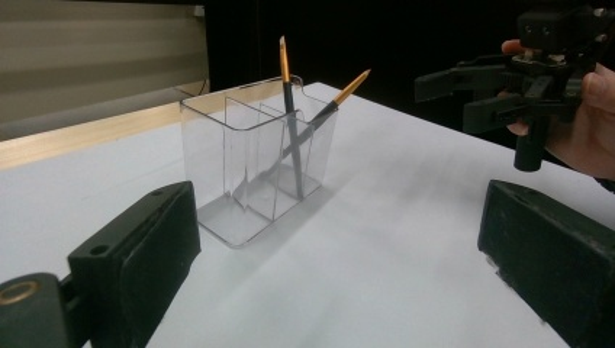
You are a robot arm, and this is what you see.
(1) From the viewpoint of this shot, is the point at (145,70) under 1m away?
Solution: no
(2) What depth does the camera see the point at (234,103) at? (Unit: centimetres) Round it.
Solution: Depth: 24cm.
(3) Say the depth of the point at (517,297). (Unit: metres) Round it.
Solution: About 0.24m from the camera.
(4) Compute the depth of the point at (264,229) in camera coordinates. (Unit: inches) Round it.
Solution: It's 10in away.
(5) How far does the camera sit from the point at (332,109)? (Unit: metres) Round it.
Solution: It's roughly 0.28m from the lens.
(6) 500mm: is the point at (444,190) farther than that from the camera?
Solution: no
